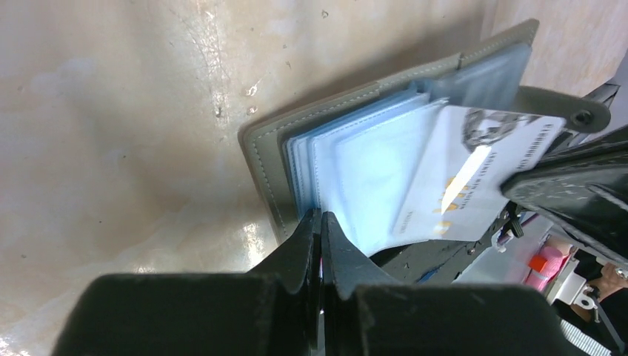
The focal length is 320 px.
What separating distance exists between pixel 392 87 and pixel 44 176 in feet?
0.397

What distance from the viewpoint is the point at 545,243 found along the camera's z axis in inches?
28.01

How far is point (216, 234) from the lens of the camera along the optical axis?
0.414 ft

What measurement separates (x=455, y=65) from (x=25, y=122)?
147 millimetres

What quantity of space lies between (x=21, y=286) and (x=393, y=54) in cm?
15.9

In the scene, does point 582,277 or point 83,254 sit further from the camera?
point 582,277

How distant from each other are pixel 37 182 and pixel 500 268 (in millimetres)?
584

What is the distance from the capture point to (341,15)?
0.121m

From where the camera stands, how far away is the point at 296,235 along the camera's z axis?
4.29 inches

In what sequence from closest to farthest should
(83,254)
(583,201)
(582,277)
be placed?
(83,254) → (583,201) → (582,277)

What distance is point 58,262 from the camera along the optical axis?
9.3cm

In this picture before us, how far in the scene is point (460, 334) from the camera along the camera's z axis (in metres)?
0.030

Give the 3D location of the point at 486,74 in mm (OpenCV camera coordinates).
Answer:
(73, -45, 139)

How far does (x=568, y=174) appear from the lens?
0.144 m

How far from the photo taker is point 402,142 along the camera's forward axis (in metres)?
0.142

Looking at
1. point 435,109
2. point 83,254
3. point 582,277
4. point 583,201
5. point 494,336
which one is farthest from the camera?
point 582,277

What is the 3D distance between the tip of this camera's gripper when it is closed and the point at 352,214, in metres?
0.018

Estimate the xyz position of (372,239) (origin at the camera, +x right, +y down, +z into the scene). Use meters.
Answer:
(0.030, 0.035, 0.180)

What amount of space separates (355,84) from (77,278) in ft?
0.406

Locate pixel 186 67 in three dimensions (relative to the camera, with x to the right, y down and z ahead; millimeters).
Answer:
(-39, -33, 94)

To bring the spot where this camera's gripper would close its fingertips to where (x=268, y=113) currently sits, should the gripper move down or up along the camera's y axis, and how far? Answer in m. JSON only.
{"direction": "up", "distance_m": 0.043}

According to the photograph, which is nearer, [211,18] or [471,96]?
[211,18]

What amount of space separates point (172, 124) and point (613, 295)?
5.098ft

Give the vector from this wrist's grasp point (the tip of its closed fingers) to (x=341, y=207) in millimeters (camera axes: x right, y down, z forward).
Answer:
(11, -6, 1)

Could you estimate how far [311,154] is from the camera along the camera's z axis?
127mm

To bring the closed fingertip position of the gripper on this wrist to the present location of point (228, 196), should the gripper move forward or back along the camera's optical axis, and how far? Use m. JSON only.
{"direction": "back", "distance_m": 0.027}

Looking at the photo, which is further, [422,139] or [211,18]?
[422,139]
